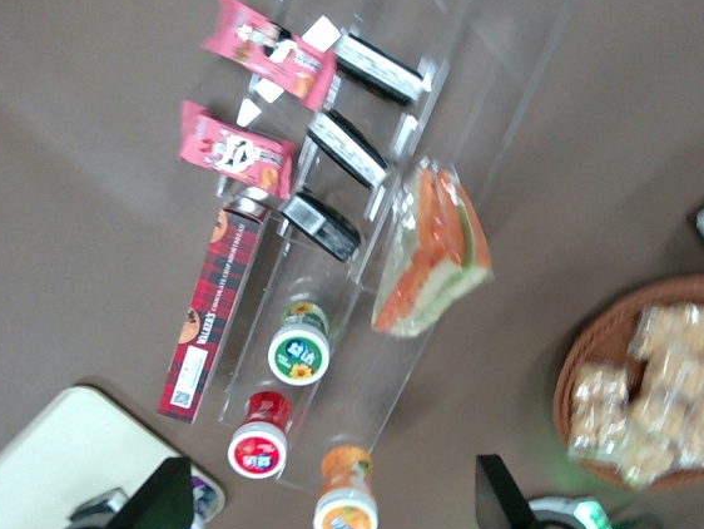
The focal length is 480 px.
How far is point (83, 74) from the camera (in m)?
0.511
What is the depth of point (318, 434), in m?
0.656
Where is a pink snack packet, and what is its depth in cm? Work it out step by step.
Position in the image: (247, 36)
Endpoints: (218, 24), (329, 84)
Size in pixels = √((329 − 218)² + (84 − 24)²) = 126 px
Actual size ≈ 11.6 cm
Depth = focal length × actual size ÷ size in pixels = 480 × 11.6 ÷ 126 = 44.2 cm
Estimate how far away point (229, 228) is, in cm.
45.4
